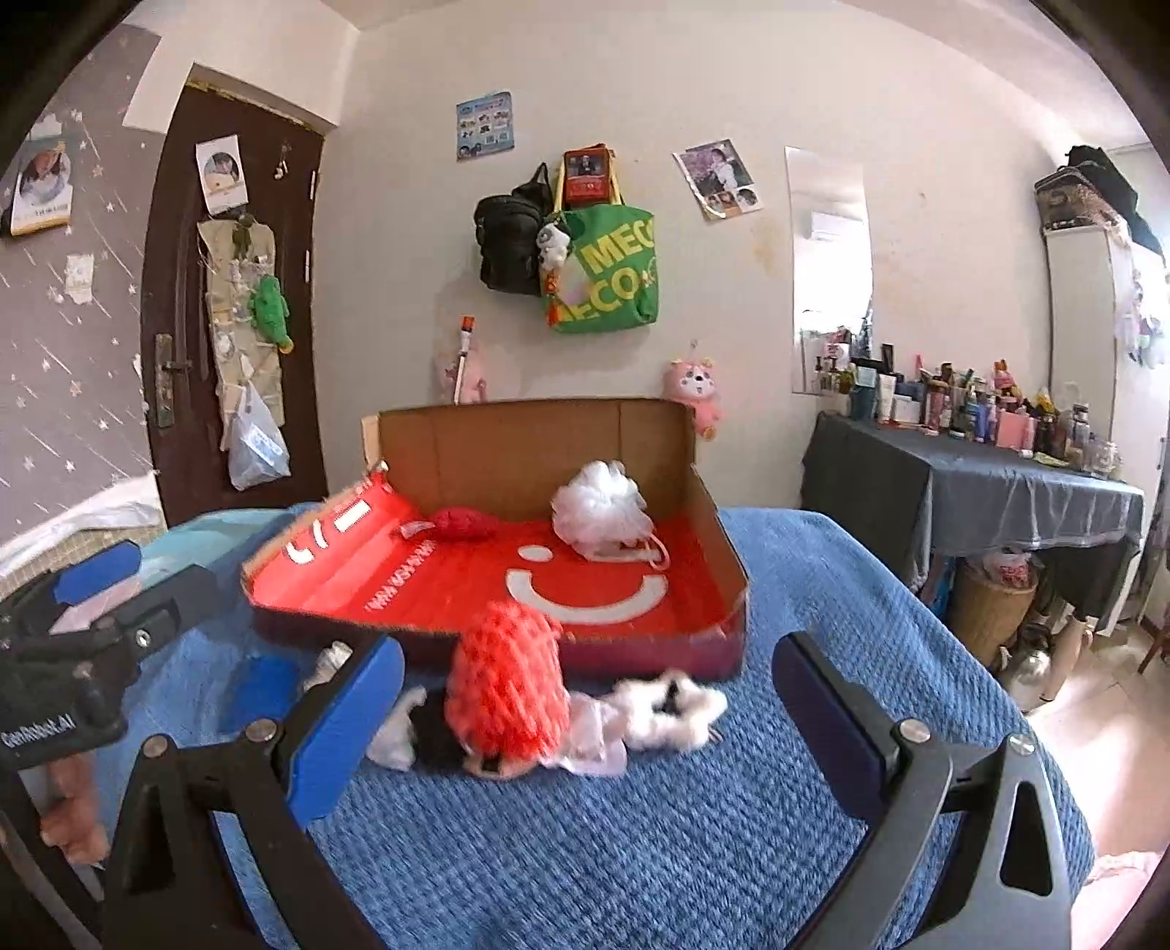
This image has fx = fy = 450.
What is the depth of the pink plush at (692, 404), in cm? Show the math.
Physical span ≈ 22.9 cm
Endpoints: (684, 360), (699, 435)
Apparent span = √((699 - 684)² + (435 - 360)²) = 76 px
Depth = focal length · physical span / apparent span = 450 · 22.9 / 76 = 135.6 cm
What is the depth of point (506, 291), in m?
1.229
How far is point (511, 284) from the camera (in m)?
1.177
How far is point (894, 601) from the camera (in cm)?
31.1
